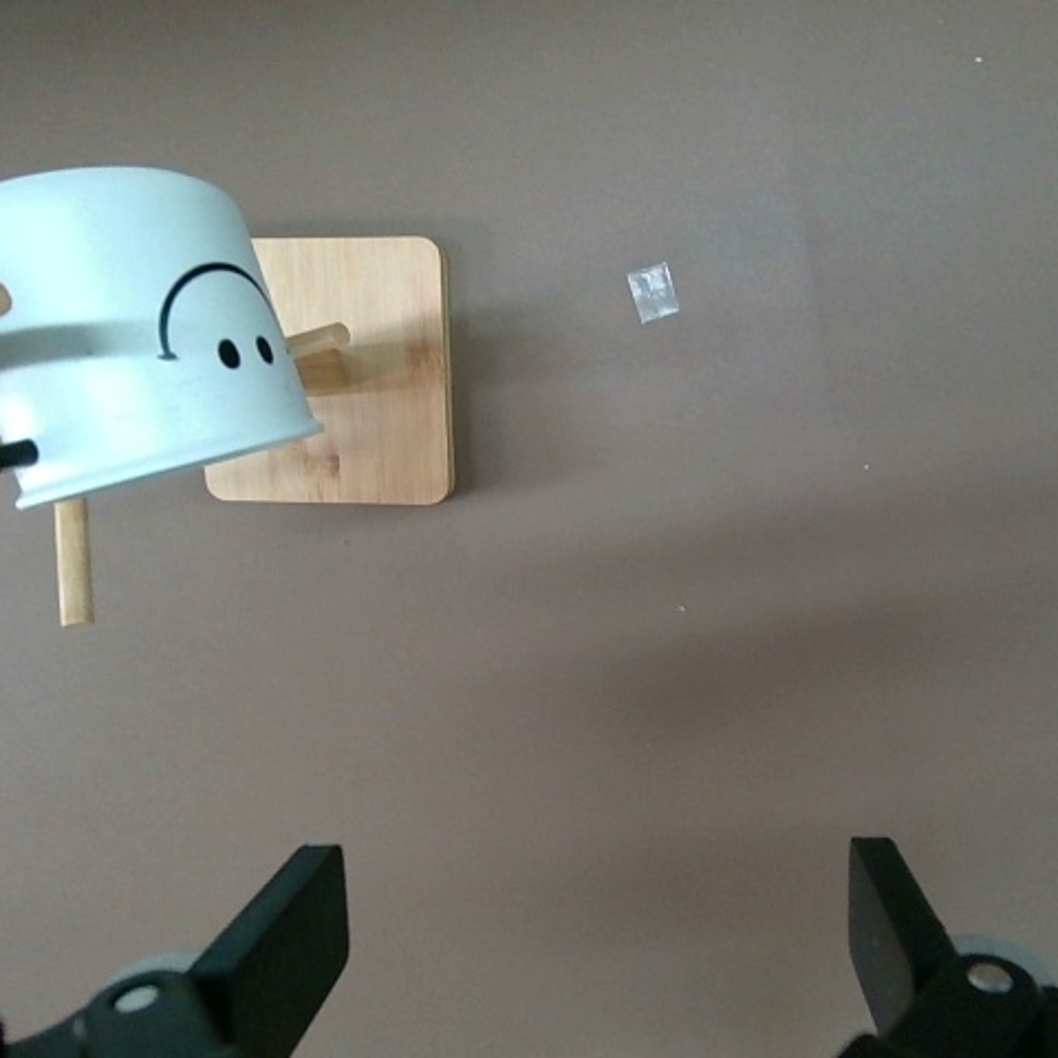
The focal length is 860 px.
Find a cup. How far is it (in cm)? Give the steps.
Location: (137, 362)
Edge pixels: (63, 171), (139, 477)
Apparent size = √((139 - 63)² + (477 - 171)²) = 315 px
True size ≈ 8.9 cm
Distance = focal length × true size / apparent size = 860 × 8.9 / 315 = 24.3 cm
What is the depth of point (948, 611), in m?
0.520
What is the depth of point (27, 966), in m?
0.639
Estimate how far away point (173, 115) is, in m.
0.512
